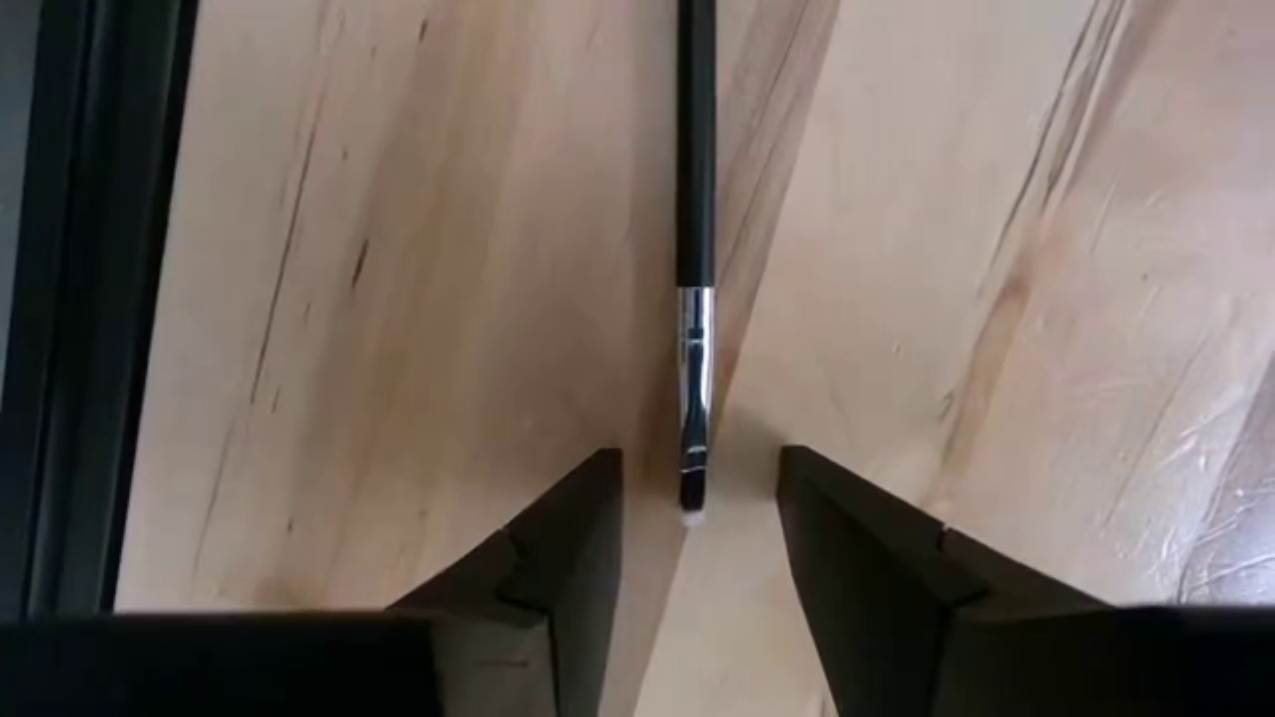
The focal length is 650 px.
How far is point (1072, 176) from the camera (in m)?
0.09
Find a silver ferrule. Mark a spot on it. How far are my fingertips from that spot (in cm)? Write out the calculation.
Where the fingertips would meet: at (713, 467), depth: about 10.9 cm
Silver ferrule: at (698, 297), depth: about 8.9 cm
Ahead = object depth - fingertip depth = 8.9 - 10.9 = -2.0 cm
Right of the fingertips: about -0.4 cm
Down from the fingertips: about -2.7 cm
Total distance = sqrt(ahead^2 + right^2 + down^2) = sqrt((-2.0)^2 + (-0.4)^2 + (-2.7)^2) = 3.4 cm
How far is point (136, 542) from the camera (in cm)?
9.5
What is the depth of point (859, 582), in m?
0.07
